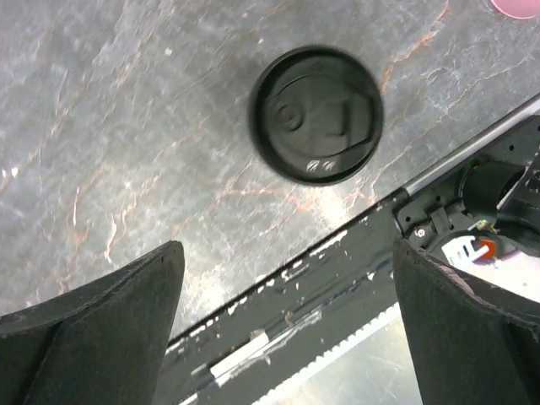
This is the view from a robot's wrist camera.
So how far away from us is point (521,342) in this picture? 6.4 centimetres
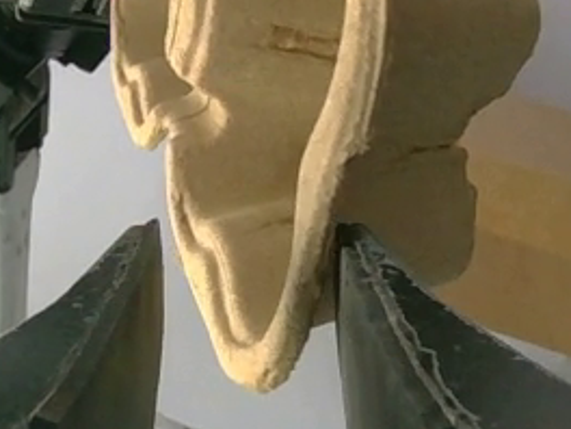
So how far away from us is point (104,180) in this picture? 90.7 centimetres
